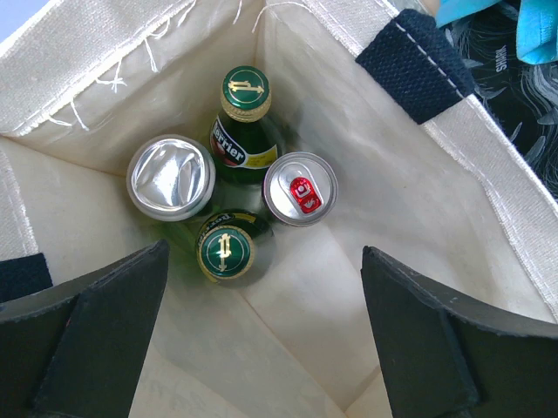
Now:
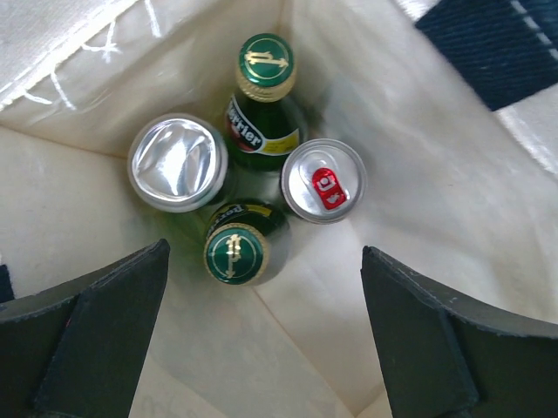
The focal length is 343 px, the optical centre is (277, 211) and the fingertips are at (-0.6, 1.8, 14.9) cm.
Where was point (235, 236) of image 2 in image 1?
[225, 235]
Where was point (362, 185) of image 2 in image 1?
[334, 191]
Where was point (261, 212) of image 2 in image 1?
[247, 218]
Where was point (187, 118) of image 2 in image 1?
[178, 138]
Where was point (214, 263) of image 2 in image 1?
[208, 258]
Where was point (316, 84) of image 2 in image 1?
[289, 105]
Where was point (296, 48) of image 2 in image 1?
[270, 77]
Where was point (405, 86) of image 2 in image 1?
[358, 106]
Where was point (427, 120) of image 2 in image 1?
[378, 133]
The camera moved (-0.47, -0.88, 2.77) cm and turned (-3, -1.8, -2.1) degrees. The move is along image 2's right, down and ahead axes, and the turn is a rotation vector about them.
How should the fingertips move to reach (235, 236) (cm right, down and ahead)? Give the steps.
In image 1: (225, 235)
Lens distortion: small
With the camera's turn undone = (225, 235) rotated by (3, 1.8, 2.1) degrees = (236, 215)
Disparity in y = 215 − 236 = -21 px
Pixels from centre = 215 − 211 = 4 px
Depth = (focal length × move down − pixels from centre × move ahead) / disparity = (343 × (-0.88) − 4 × 2.77) / (-21) = (-301.84 − 11.08) / (-21) = -312.92 / (-21) = 14.9 cm
Right of the camera = (x − centre x) × depth / focal length = (235 − 277) × 14.9 / 343 = -1.8 cm
Down from the camera = (y − centre y) × depth / focal length = (236 − 211) × 14.9 / 343 = 1.1 cm
From the fingertips = (right, down, depth) − fingertips = (-1.8, 1.1, 14.9) − (-0.6, 1.8, 14.9) = (-1.2, -0.7, 0.0) cm
Is that point where the fingertips would close? yes
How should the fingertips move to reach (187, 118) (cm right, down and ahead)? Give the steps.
In image 1: (178, 138)
Lens distortion: small
With the camera's turn undone = (178, 138) rotated by (3, 1.8, 2.1) degrees = (191, 116)
Disparity in x = 191 − 187 = 4 px, too small to triangulate
Depth by eye ≈ 18.8 cm
Right of the camera = (x − centre x) × depth / focal length = (187 − 277) × 18.8 / 343 = -4.9 cm
Down from the camera = (y − centre y) × depth / focal length = (118 − 211) × 18.8 / 343 = -5.1 cm
From the fingertips = (right, down, depth) − fingertips = (-4.9, -5.1, 18.8) − (-0.6, 1.8, 14.9) = (-4.3, -6.9, 3.9) cm
Is that point where the fingertips would close? no
